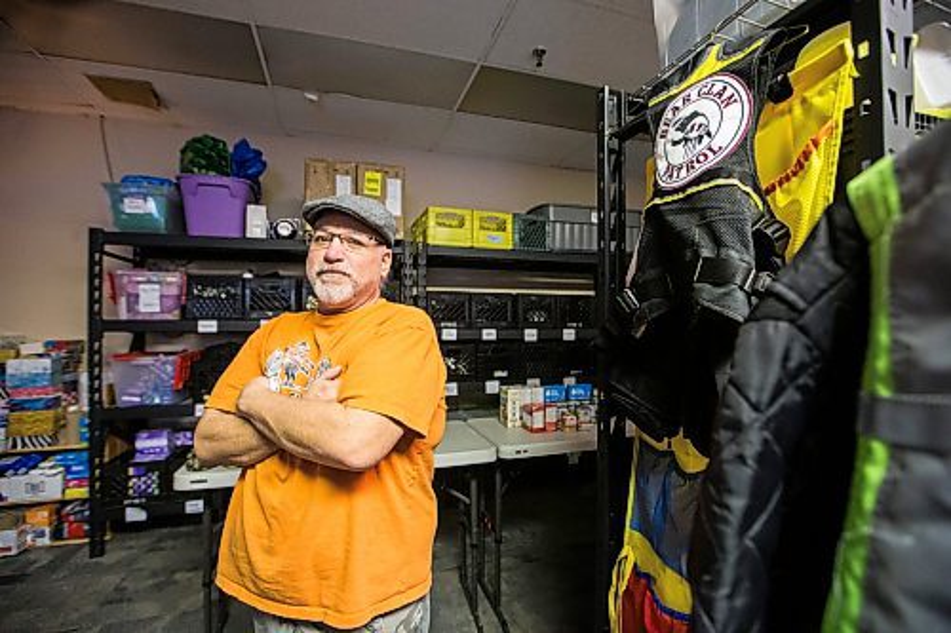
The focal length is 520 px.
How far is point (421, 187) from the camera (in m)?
3.611
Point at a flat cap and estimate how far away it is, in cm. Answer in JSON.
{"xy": [356, 211], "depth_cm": 150.6}
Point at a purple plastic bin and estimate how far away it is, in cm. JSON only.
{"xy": [213, 204], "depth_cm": 270.2}
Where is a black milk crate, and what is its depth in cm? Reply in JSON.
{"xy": [213, 297], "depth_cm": 273.6}
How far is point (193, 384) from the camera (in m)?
2.818
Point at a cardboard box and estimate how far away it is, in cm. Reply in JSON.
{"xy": [385, 189], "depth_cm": 290.7}
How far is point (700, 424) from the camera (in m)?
1.164
